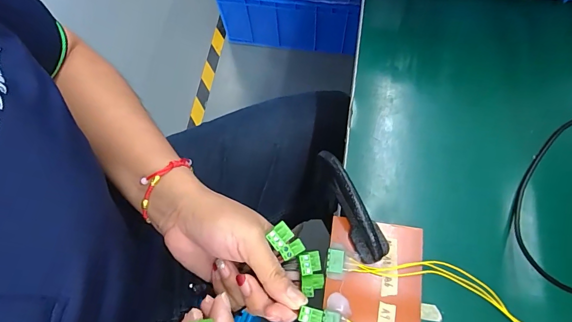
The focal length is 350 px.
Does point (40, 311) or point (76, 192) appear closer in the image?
point (40, 311)

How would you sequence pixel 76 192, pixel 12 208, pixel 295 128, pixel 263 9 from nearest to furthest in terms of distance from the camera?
pixel 12 208 < pixel 76 192 < pixel 295 128 < pixel 263 9

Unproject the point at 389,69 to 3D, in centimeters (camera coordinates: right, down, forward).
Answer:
(10.8, -9.6, 36.8)

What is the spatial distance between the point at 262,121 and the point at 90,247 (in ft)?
1.013

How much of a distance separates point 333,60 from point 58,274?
1.130 metres

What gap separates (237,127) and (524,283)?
376 millimetres

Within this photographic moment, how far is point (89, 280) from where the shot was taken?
9.10 inches

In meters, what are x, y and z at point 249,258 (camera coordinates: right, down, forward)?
(-0.027, 0.073, 0.263)

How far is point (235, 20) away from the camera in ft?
3.789

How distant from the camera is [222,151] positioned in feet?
1.609

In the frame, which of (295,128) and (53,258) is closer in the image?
(53,258)

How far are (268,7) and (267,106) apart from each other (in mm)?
668

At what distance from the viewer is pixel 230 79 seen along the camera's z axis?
1.296m

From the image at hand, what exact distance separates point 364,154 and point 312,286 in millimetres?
125

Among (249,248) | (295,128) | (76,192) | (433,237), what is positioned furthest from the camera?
(295,128)

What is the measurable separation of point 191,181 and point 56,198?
10.5 cm

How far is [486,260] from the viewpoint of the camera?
11.23 inches

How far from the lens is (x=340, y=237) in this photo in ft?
0.942

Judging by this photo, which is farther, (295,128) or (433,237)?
(295,128)

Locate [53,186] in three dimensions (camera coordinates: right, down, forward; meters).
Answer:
(-0.142, 0.016, 0.215)

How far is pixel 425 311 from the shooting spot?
27.3 centimetres

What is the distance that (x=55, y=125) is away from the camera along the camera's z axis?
22.6cm

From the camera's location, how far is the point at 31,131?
8.19 inches
